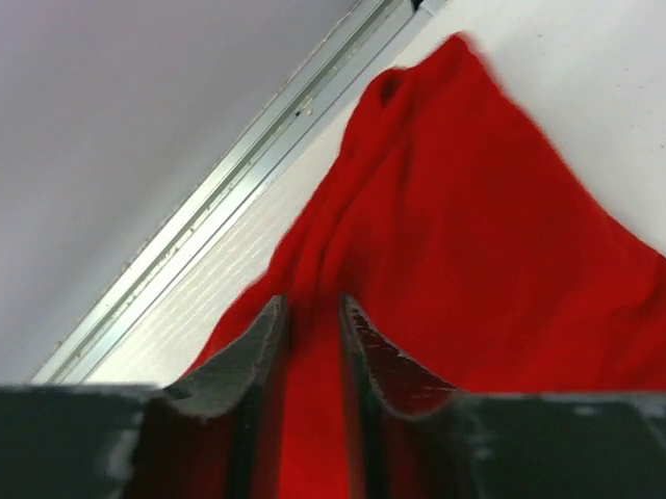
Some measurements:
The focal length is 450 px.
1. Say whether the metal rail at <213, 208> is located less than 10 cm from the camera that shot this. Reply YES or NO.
NO
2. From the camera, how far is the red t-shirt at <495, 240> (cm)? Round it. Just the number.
18
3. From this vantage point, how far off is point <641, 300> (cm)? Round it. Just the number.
17
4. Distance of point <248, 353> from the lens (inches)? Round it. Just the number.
4
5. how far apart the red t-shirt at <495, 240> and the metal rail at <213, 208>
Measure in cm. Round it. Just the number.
15
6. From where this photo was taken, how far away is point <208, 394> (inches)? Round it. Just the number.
3
